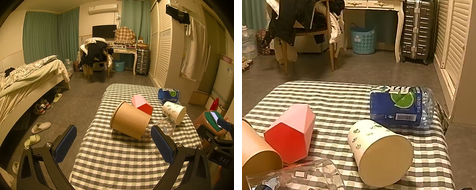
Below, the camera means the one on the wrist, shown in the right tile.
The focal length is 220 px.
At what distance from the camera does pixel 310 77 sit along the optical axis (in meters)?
1.932

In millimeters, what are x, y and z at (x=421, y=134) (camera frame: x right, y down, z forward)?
(107, 67, 354)

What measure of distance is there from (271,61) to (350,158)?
7.860ft

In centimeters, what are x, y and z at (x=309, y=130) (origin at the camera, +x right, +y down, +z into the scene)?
(-7.3, 5.2, 31.2)

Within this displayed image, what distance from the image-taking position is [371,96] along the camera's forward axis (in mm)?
364

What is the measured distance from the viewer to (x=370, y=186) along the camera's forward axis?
0.245 meters

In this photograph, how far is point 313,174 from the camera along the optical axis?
20.8cm

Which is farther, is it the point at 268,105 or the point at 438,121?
the point at 268,105

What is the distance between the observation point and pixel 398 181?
0.261m

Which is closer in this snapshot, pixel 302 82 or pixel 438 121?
pixel 438 121

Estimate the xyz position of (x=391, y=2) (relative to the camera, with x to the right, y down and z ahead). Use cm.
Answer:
(32.4, -96.3, 208.1)

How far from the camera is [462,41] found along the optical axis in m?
1.364

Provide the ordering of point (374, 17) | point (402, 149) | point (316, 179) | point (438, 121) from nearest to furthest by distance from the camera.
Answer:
point (316, 179), point (402, 149), point (438, 121), point (374, 17)

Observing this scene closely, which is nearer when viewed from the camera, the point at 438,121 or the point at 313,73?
the point at 438,121

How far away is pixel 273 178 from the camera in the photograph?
18.8 centimetres

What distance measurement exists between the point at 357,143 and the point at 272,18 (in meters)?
1.828

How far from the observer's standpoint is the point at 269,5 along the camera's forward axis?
1.676 meters

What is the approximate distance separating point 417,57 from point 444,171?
213.7 centimetres

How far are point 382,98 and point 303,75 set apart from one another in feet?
5.677

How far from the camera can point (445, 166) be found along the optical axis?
0.282 m

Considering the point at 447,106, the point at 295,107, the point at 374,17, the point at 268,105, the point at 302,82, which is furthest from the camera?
the point at 374,17

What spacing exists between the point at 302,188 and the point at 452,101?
4.147 ft

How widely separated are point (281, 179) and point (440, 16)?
7.620 ft
